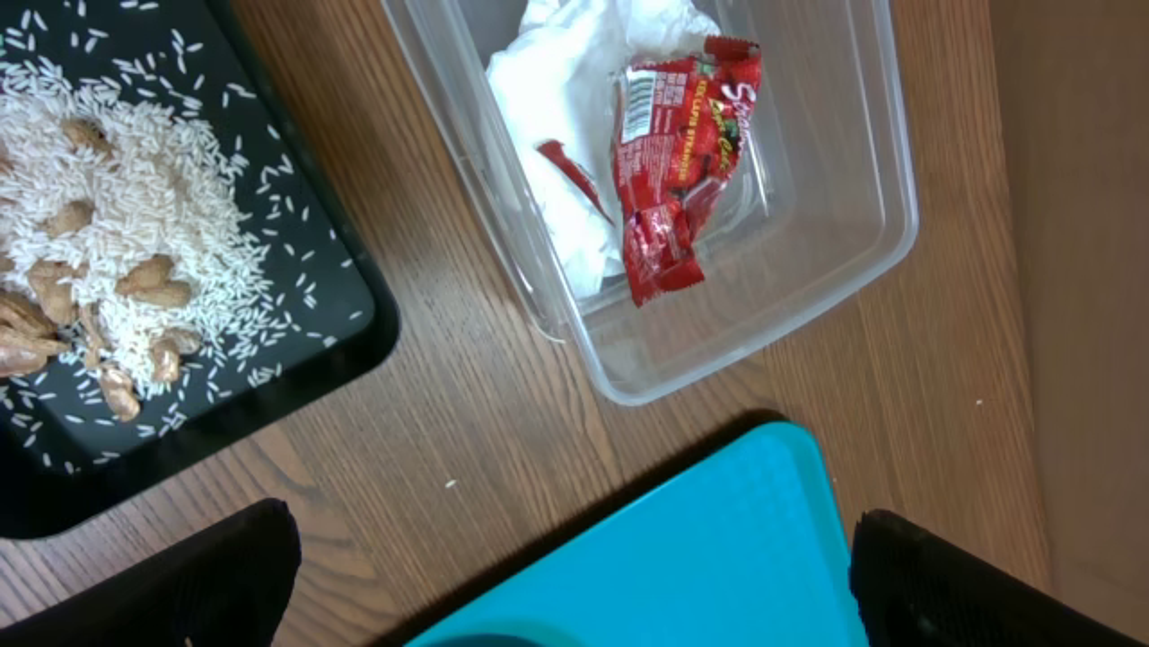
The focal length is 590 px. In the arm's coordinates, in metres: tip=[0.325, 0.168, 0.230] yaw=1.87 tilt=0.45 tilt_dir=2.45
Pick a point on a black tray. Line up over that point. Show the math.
Black tray: pixel (110, 460)
Going straight down, the gripper lands at: (410, 298)
Error right in the picture ≈ -0.142 m
Error up in the picture ≈ -0.070 m
Picture right, in the arm's axes = (cos(yaw), sin(yaw)) = (cos(1.87), sin(1.87)) = (-0.295, 0.956)
Picture up, in the arm's axes = (-sin(yaw), cos(yaw)) = (-0.956, -0.295)
Move = error right × picture right + error up × picture up = -0.142 × (-0.295, 0.956) + (-0.070) × (-0.956, -0.295) = (0.109, -0.115) m
New position = tip + move = (0.325, 0.168) + (0.109, -0.115) = (0.434, 0.053) m
Length of the move = √(0.109² + (-0.115)²) = 0.158 m
Lined up before the move (within 0.02 m)? 0.158 ≥ 0.02, so no
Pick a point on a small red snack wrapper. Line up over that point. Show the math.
Small red snack wrapper: pixel (688, 97)
Going straight down, the gripper lands at: (410, 298)
Error right in the picture ≈ 0.121 m
Error up in the picture ≈ 0.099 m
Picture right, in the arm's axes = (cos(yaw), sin(yaw)) = (cos(1.87), sin(1.87)) = (-0.295, 0.956)
Picture up, in the arm's axes = (-sin(yaw), cos(yaw)) = (-0.956, -0.295)
Move = error right × picture right + error up × picture up = 0.121 × (-0.295, 0.956) + 0.099 × (-0.956, -0.295) = (-0.130, 0.086) m
New position = tip + move = (0.325, 0.168) + (-0.130, 0.086) = (0.195, 0.254) m
Length of the move = √((-0.130)² + 0.086²) = 0.156 m
Lined up before the move (within 0.02 m)? 0.156 ≥ 0.02, so no
